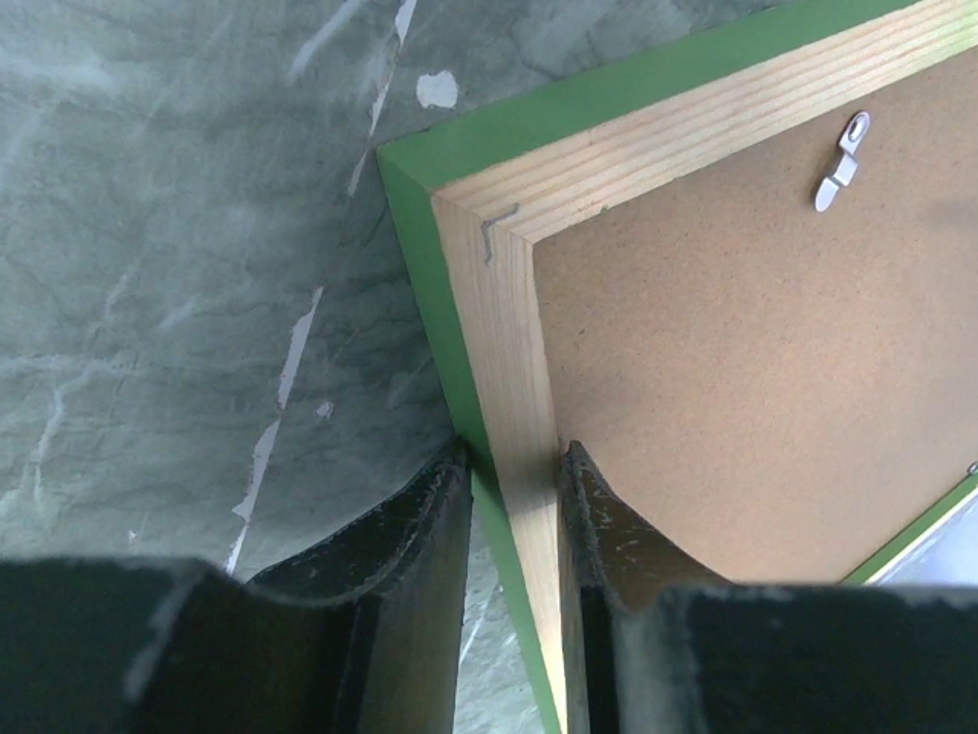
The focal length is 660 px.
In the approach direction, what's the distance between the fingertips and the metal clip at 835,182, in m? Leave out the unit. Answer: 0.050
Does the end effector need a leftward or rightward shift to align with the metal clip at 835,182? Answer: right
